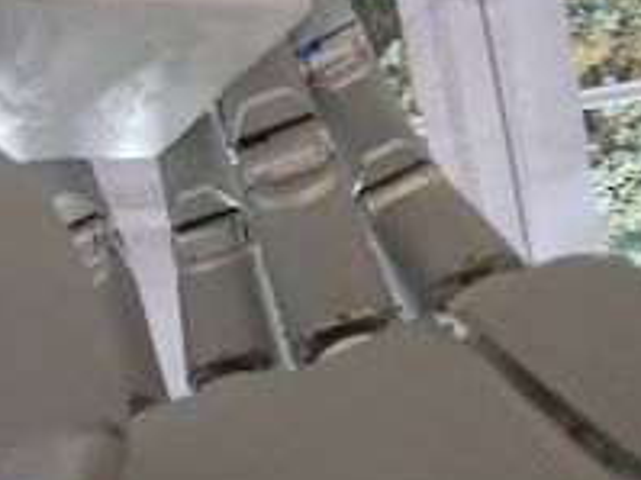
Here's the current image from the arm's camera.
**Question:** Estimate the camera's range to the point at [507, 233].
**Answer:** 56.3 centimeters

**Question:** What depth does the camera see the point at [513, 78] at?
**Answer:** 52.4 centimeters

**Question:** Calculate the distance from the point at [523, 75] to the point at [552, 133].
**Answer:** 4.0 centimeters

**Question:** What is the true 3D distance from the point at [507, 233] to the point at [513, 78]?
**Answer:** 10.2 centimeters

